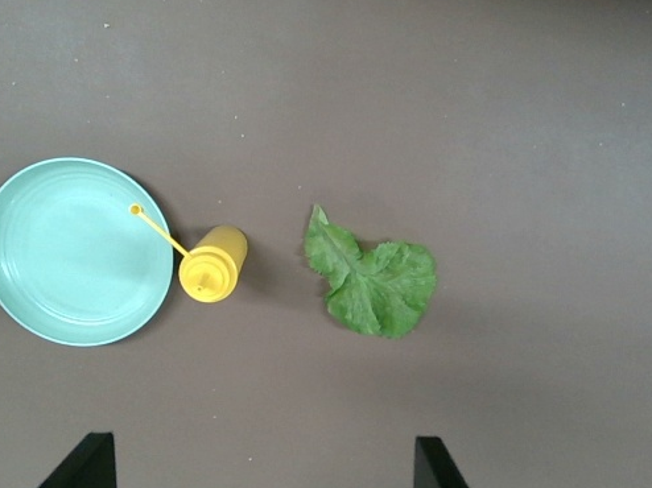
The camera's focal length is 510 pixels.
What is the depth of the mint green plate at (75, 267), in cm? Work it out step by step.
Physical size ≈ 19.7 cm
Opposite edges: (76, 158), (76, 344)
Size in the image = 344 - 158 = 186 px
Depth = focal length * physical size / size in the image = 510 * 19.7 / 186 = 54.0 cm
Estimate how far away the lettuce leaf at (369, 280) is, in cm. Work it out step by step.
Physical size ≈ 14.2 cm
Opposite edges: (307, 256), (426, 303)
Size in the image = sqrt((426 - 307)^2 + (303 - 256)^2) = 128 px
Depth = focal length * physical size / size in the image = 510 * 14.2 / 128 = 56.6 cm
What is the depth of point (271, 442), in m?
0.602
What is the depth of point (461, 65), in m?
0.527
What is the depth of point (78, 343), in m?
0.546
